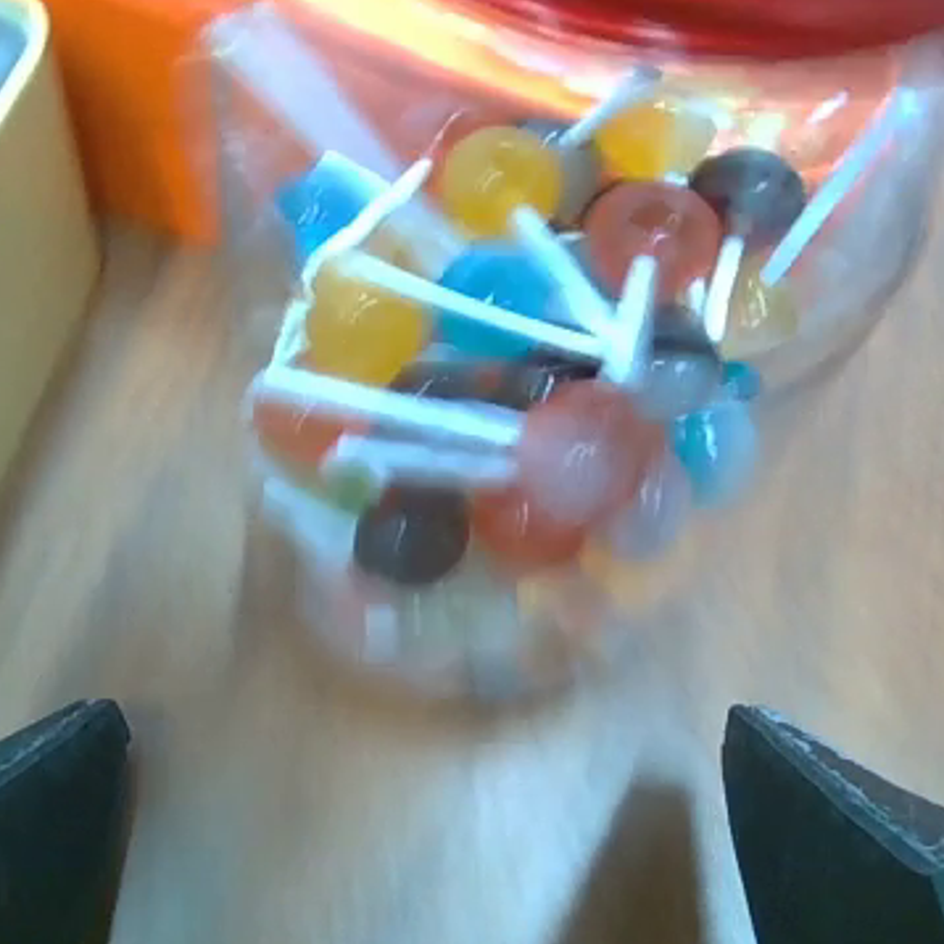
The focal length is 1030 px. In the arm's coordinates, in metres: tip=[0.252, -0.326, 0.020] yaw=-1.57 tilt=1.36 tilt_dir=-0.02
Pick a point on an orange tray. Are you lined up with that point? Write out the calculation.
Orange tray: pixel (127, 3)
Where the gripper would land, going straight down: (420, 759)
Gap right in the picture: about -0.047 m
Gap up in the picture: about 0.092 m
Picture right, in the arm's axes = (cos(yaw), sin(yaw)) = (cos(-1.57), sin(-1.57)) = (0.001, -1.000)
Picture up, in the arm's axes = (-sin(yaw), cos(yaw)) = (1.000, 0.001)
Move = gap right * picture right + gap up * picture up = -0.047 * (0.001, -1.000) + 0.092 * (1.000, 0.001) = (0.092, 0.047) m
Target = tip + move = (0.252, -0.326) + (0.092, 0.047) = (0.344, -0.279) m
Distance to move = sqrt(0.092^2 + 0.047^2) = 0.103 m
Lined up (within 0.02 m)? 0.103 >= 0.02, so no
